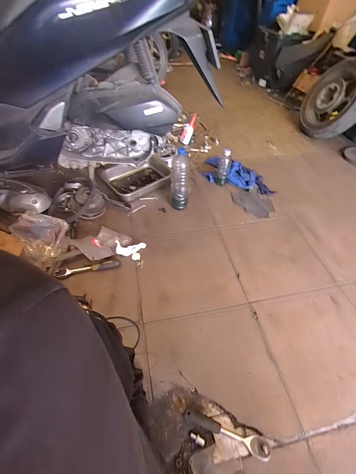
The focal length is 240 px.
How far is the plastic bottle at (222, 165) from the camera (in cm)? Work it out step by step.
Edges: (228, 148), (219, 185)
True size across the line of sight ≈ 20.8 cm
Apparent size = √((228 - 219)² + (185 - 148)²) = 38 px
Distance = focal length × true size / apparent size = 240 × 20.8 / 38 = 131.4 cm
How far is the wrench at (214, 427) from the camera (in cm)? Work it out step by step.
Edges: (185, 412), (270, 454)
True size across the line of sight ≈ 25.5 cm
Apparent size = √((270 - 185)² + (454 - 412)²) = 95 px
Distance = focal length × true size / apparent size = 240 × 25.5 / 95 = 64.4 cm
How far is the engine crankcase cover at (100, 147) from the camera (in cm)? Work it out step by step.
Edges: (62, 146), (152, 153)
True size across the line of sight ≈ 40.2 cm
Apparent size = √((152 - 62)² + (153 - 146)²) = 90 px
Distance = focal length × true size / apparent size = 240 × 40.2 / 90 = 107.2 cm
